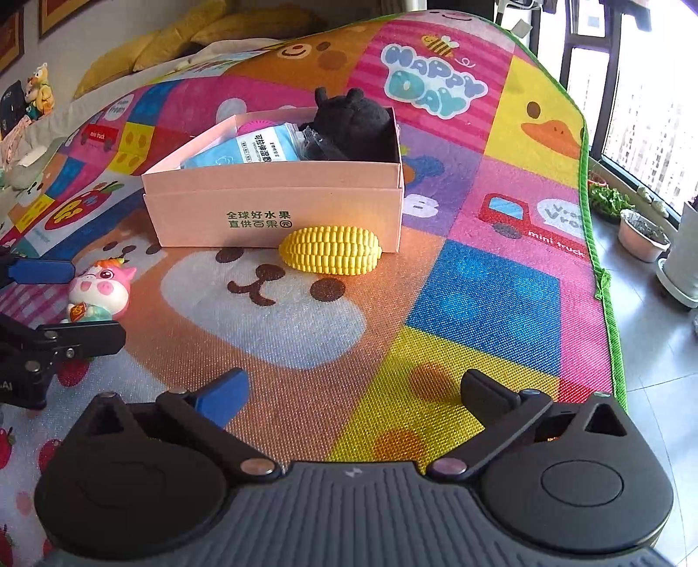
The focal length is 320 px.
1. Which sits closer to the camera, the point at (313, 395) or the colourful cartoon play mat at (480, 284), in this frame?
the point at (313, 395)
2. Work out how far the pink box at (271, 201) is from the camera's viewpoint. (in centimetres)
approximately 20.7 cm
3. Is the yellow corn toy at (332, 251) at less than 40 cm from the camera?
yes
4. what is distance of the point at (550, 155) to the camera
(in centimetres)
approximately 34.3 cm
